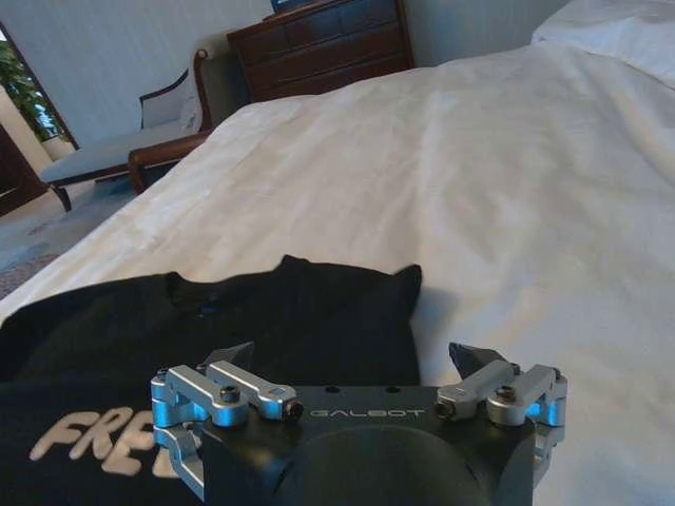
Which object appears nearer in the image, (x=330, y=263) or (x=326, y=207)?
(x=330, y=263)

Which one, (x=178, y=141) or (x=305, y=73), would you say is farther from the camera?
(x=305, y=73)

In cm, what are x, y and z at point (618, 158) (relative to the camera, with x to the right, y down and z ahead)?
(33.0, -11.3, 47.2)

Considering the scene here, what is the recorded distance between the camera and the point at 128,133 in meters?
3.585

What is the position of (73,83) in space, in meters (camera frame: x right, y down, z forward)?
(-2.273, -1.519, 3.582)

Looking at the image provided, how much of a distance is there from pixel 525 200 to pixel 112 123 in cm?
411.9

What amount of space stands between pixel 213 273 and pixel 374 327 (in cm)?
25.8

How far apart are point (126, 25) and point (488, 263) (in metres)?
3.823

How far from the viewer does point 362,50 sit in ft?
8.503

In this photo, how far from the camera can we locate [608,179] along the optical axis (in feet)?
1.455

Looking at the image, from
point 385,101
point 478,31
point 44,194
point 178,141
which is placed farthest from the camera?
point 44,194

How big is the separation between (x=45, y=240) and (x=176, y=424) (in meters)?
3.445

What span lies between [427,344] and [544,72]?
752 mm

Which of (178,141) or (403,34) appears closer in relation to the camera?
(178,141)

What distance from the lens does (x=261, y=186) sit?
28.53 inches

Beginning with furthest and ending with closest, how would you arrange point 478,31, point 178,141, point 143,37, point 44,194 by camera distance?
point 44,194
point 143,37
point 478,31
point 178,141

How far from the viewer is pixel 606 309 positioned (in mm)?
310

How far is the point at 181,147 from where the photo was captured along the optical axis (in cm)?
156.3

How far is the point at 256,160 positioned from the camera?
33.25 inches

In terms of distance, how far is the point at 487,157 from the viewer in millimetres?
553

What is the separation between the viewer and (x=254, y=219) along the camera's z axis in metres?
0.612

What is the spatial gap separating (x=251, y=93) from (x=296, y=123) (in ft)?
6.814

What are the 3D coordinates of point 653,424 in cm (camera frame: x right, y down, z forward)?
(18.5, 9.7, 23.7)
